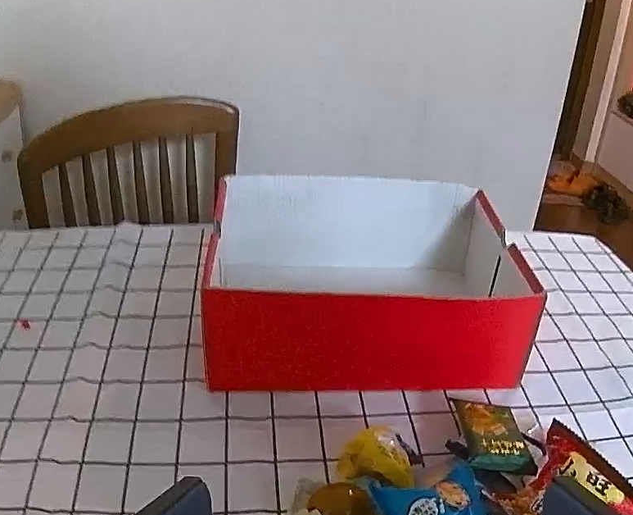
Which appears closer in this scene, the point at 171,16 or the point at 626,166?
the point at 171,16

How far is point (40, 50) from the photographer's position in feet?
3.906

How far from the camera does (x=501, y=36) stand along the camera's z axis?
1.329 m

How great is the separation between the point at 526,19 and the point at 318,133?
0.561m

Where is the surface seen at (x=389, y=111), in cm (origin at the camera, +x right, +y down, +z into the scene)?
(16.3, -34.2, 139.6)

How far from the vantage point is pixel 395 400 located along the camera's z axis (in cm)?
51.7

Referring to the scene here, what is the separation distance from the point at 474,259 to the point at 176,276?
326 millimetres

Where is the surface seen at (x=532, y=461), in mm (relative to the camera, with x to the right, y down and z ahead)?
(158, 147, 412)

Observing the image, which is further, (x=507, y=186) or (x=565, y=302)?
(x=507, y=186)

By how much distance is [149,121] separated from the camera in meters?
1.134

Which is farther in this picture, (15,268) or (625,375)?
(15,268)

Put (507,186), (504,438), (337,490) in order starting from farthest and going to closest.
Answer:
(507,186), (504,438), (337,490)

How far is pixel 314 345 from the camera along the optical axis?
0.488 m

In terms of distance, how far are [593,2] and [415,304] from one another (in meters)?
3.107

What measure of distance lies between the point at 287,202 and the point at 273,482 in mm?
311

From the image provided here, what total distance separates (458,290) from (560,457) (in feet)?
0.984

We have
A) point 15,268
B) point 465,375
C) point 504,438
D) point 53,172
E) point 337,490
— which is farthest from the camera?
point 53,172

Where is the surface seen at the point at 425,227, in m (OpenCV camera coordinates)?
(0.120, -0.034, 0.673)

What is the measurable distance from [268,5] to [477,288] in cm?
86.7

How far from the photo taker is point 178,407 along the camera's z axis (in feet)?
1.619

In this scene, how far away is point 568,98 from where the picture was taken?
10.304ft

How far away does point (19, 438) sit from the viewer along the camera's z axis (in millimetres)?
448

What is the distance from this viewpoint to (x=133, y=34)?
3.998ft
